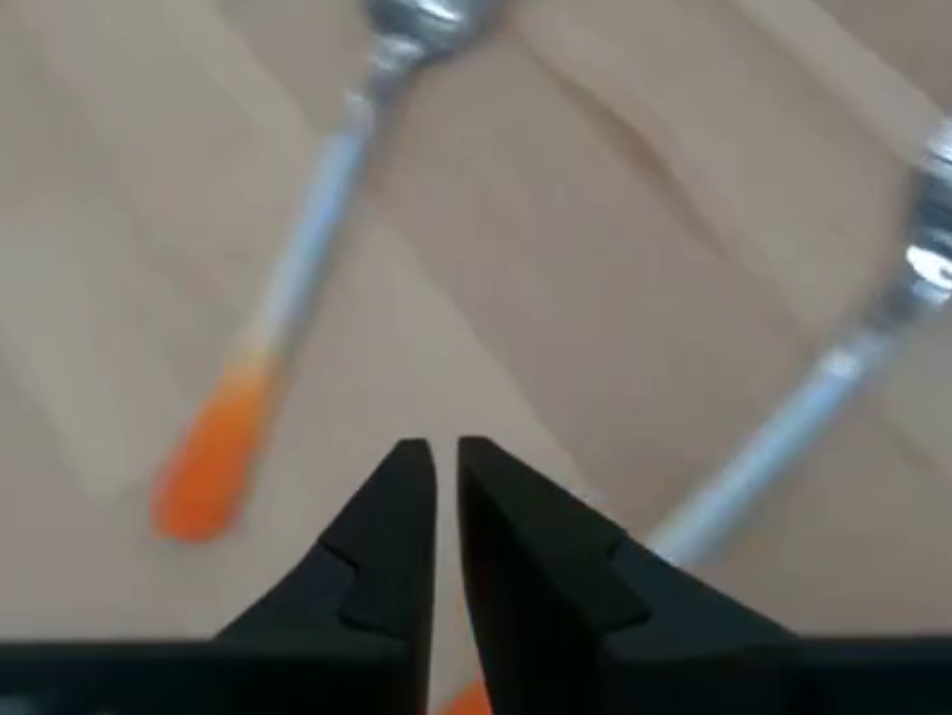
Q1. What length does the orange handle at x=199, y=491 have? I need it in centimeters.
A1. ~3.8 centimeters

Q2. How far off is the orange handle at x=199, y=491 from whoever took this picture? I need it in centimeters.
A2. ~15.6 centimeters

